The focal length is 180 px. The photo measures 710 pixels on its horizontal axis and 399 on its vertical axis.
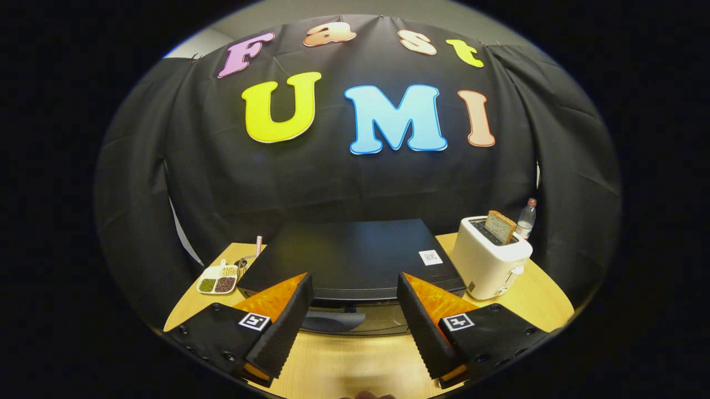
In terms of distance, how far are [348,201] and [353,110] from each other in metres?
0.390

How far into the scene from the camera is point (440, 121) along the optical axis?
1.934 feet

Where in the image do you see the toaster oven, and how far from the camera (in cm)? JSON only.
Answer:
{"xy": [355, 260], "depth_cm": 27.2}

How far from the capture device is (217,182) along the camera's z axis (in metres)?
0.598

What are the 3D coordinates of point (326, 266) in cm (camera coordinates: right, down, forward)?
(-5.0, 10.4, 25.9)

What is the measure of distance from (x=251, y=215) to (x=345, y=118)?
0.572 m

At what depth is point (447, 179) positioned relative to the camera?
2.190 ft

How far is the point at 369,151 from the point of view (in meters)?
0.622

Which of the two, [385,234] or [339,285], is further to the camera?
[385,234]

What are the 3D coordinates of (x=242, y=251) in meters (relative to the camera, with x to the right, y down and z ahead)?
(-0.454, 0.198, 0.581)

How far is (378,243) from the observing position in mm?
318

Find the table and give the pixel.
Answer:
(355, 365)

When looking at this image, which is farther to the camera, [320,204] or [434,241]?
[320,204]

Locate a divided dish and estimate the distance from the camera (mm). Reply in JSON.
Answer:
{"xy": [217, 280], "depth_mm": 385}

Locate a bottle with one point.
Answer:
[527, 219]

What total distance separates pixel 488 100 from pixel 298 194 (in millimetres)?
1010

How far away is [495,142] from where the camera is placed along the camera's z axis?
61.9 centimetres

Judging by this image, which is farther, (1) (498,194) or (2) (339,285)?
(1) (498,194)

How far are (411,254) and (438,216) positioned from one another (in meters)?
0.508

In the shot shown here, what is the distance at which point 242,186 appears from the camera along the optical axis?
2.032ft

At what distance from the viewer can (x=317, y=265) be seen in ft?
0.862
